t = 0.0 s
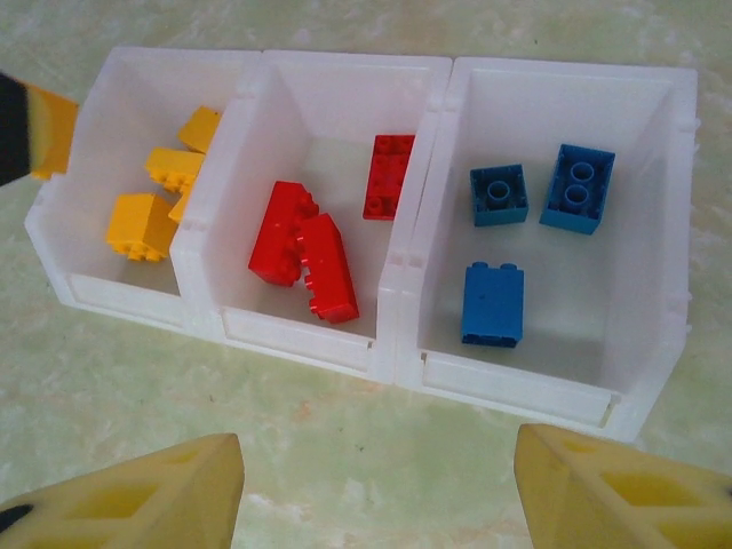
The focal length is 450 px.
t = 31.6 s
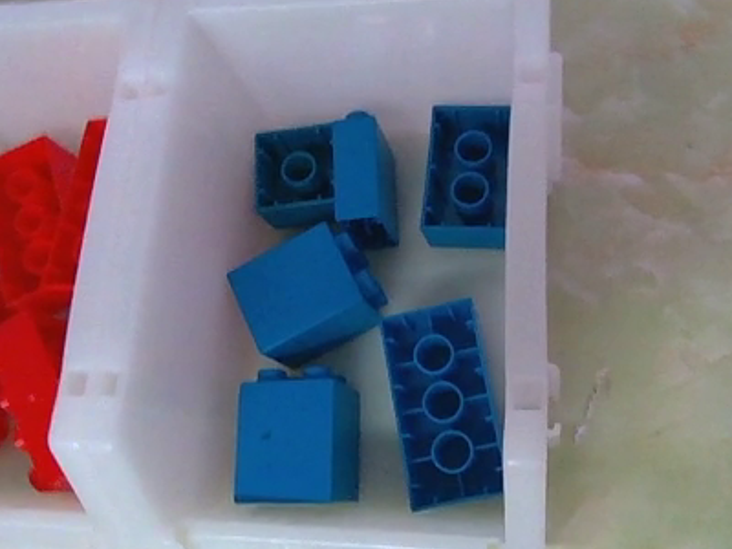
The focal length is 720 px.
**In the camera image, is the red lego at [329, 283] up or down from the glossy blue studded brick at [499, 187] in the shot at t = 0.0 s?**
Down.

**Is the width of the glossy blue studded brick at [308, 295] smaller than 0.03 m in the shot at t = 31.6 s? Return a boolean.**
False

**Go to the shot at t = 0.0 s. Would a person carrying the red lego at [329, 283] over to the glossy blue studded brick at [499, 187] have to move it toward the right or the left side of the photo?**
Right.

